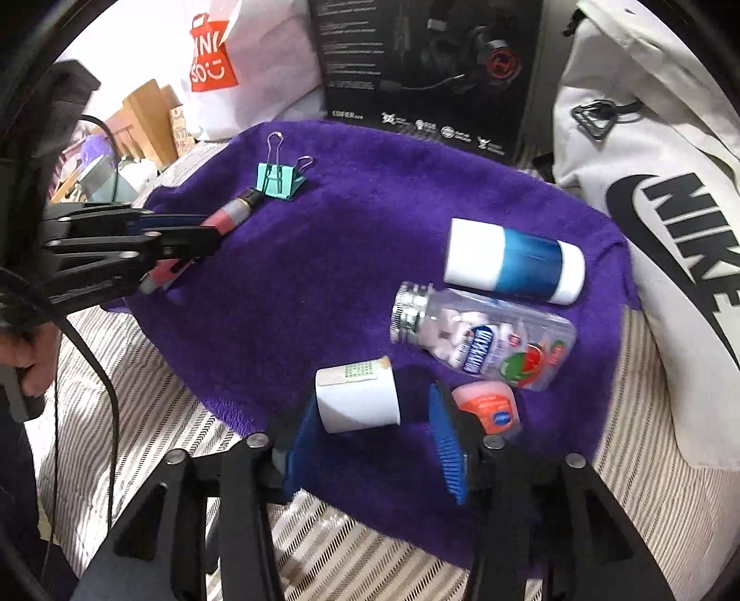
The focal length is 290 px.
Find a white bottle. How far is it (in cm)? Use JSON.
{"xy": [359, 400], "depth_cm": 10.6}
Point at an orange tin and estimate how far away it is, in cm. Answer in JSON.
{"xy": [488, 409], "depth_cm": 10.7}
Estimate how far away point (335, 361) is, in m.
0.14
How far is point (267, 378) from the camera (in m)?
0.14
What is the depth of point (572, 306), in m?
0.14
